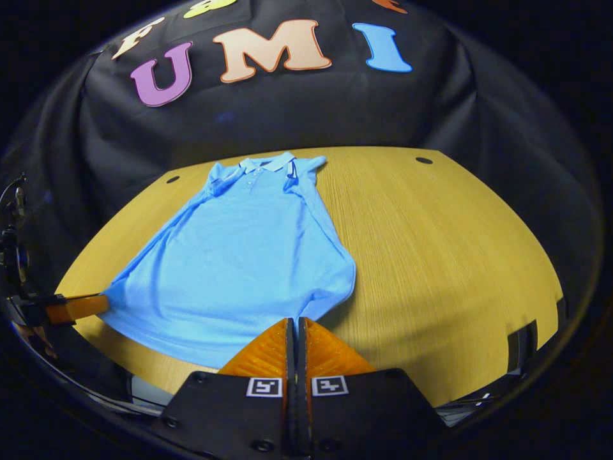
sensor-to-table seen at [447, 243] distance (cm):
25.9
sensor-to-point [166, 364] distance (cm):
14.3
depth at point [262, 234] (cm):
31.8
far object point [347, 255] vs point [287, 91]:
point [287, 91]
point [225, 296] depth from viewpoint (cm):
22.6
3D dist point [287, 91] to the table seen at [447, 243] (cm):
63.5
depth order point [170, 275] vs point [159, 124] - farther:
point [159, 124]
